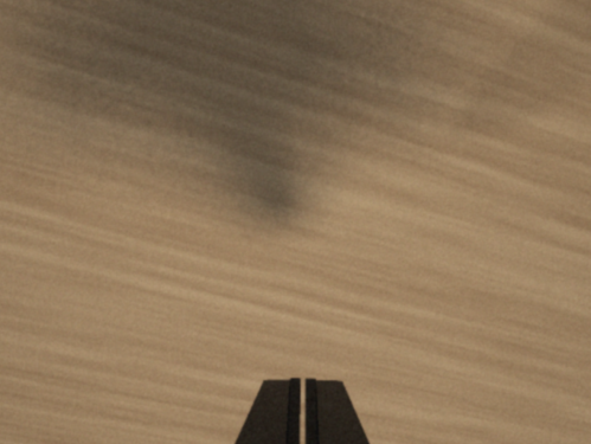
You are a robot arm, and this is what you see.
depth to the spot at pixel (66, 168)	0.154 m.
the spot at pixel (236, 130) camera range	0.156 m.
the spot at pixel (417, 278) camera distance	0.177 m.
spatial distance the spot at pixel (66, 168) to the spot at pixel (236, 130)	0.047 m.
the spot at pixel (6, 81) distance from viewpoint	0.145 m.
